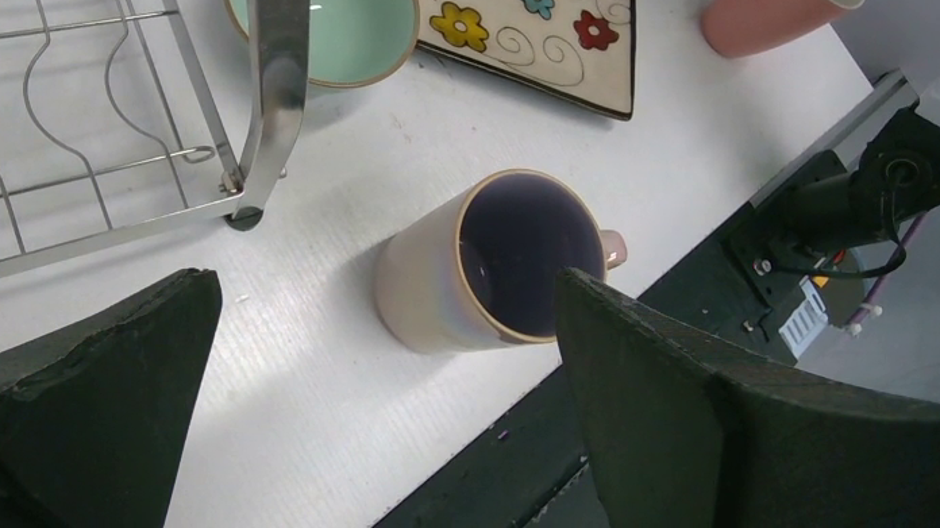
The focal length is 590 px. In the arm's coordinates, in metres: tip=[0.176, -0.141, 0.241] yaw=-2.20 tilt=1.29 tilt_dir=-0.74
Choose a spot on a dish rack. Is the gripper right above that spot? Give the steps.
Dish rack: pixel (7, 119)
Where the gripper would land: (245, 374)
Error right in the image: about -0.147 m
Error up in the image: about 0.128 m
Image right, in the arm's axes = (cos(yaw), sin(yaw)) = (cos(-2.20), sin(-2.20)) = (-0.589, -0.808)
Image up, in the arm's axes = (-sin(yaw), cos(yaw)) = (0.808, -0.589)
Move = error right * image right + error up * image up = -0.147 * (-0.589, -0.808) + 0.128 * (0.808, -0.589) = (0.190, 0.043) m
Goal = tip + move = (0.176, -0.141) + (0.190, 0.043) = (0.366, -0.098) m
Length of the move = sqrt(0.190^2 + 0.043^2) = 0.195 m
Lined up (within 0.02 m)? 0.195 >= 0.02, so no
